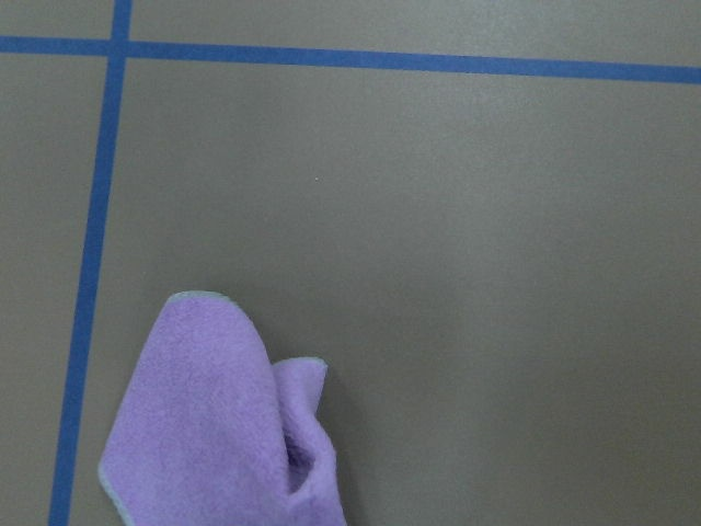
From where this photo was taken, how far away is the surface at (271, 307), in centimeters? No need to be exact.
roughly 27 cm

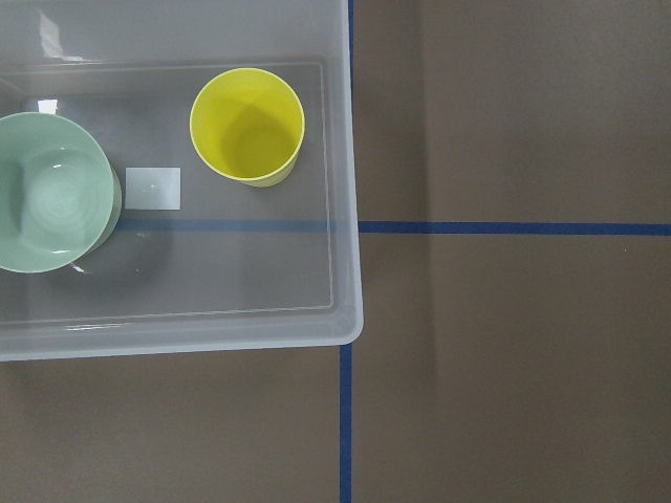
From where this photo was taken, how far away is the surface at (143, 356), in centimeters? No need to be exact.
roughly 40 cm

